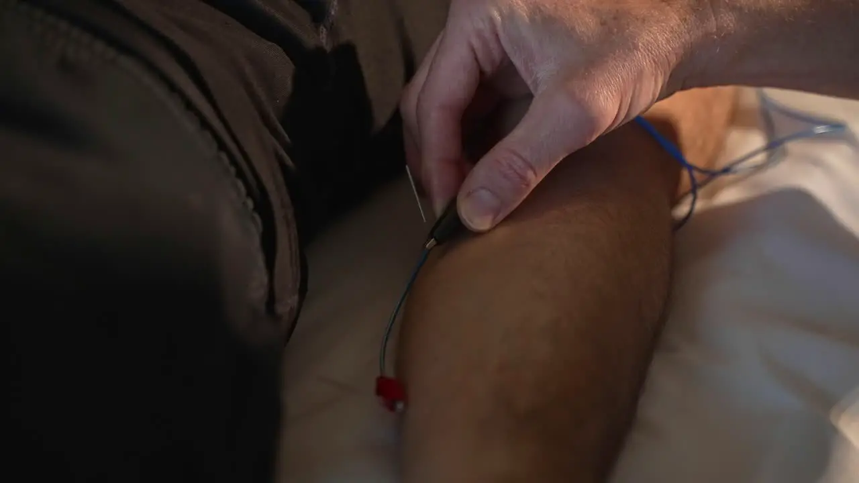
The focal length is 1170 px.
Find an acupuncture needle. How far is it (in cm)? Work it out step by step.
Pixel: (416, 192)
Endpoints: (407, 164), (425, 222)
Apparent size = √((425 - 407)² + (222 - 164)²) = 61 px
Real size ≈ 2.7 cm
Distance from the camera = focal length · real size / apparent size = 1170 · 2.7 / 61 = 51.8 cm
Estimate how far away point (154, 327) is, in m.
0.361
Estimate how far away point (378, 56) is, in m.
0.486
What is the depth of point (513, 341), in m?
0.426
